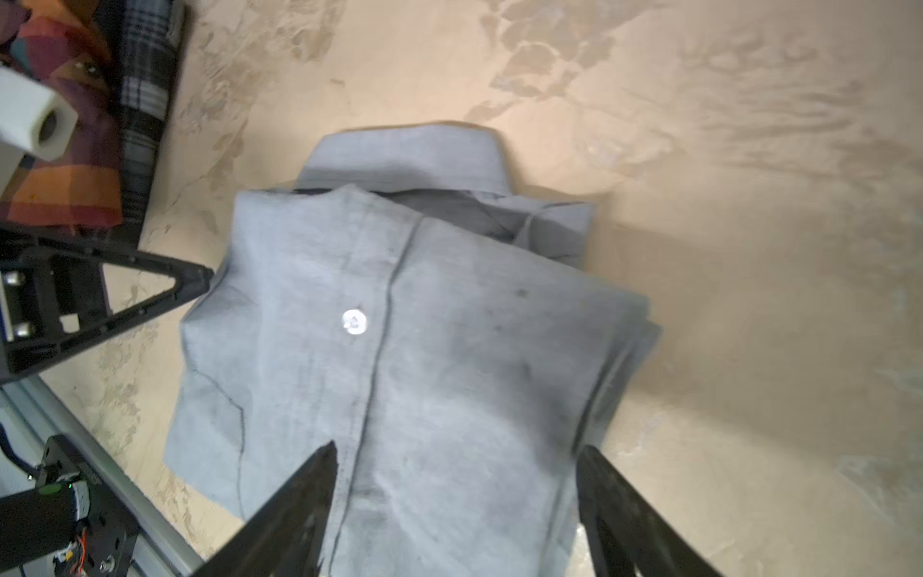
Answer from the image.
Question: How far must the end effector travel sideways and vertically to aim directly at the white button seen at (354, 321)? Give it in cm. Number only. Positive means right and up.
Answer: -4.7, +0.3

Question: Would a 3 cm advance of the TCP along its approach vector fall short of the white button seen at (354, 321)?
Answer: Yes

